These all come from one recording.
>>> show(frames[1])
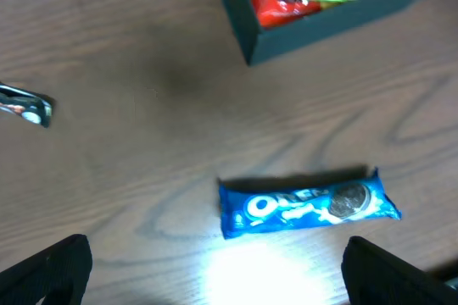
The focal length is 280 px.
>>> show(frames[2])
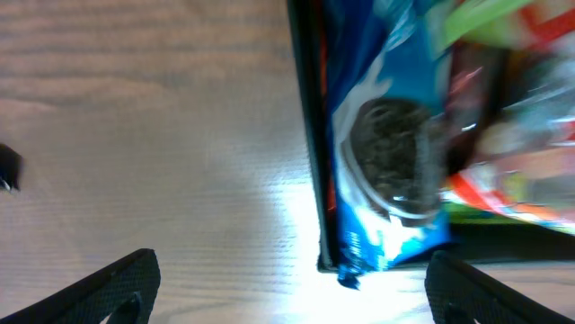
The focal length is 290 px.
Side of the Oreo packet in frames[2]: right.
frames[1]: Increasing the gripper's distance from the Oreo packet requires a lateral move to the left.
